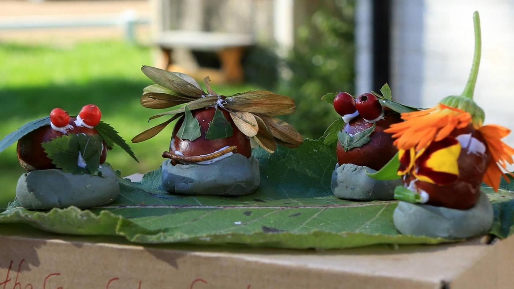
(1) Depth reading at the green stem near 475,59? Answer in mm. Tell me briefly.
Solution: The camera is 313 mm from the green stem near 475,59.
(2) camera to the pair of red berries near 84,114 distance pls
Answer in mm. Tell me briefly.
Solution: That's 340 mm.
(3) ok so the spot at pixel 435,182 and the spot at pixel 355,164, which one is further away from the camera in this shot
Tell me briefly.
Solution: The spot at pixel 355,164 lies farther out.
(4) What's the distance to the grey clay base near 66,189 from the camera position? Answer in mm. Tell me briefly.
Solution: Around 334 mm.
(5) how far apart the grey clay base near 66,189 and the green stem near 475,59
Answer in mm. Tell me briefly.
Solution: About 154 mm, straight-line.
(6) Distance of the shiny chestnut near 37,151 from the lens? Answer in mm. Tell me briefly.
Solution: I'd say 335 mm.
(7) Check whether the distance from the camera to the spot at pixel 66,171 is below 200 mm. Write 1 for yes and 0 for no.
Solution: 0
